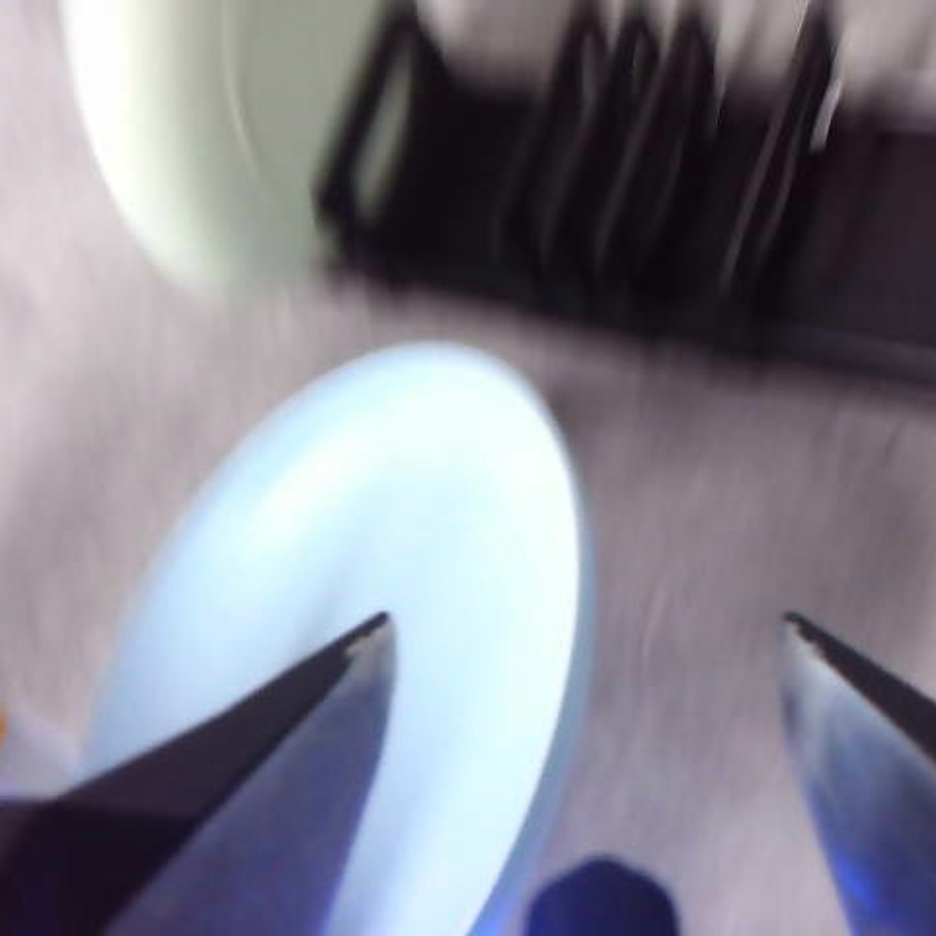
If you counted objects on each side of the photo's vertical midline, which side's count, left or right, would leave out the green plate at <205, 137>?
right
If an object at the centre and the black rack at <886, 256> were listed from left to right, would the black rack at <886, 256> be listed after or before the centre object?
after
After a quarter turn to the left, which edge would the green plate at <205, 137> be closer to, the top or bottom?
bottom
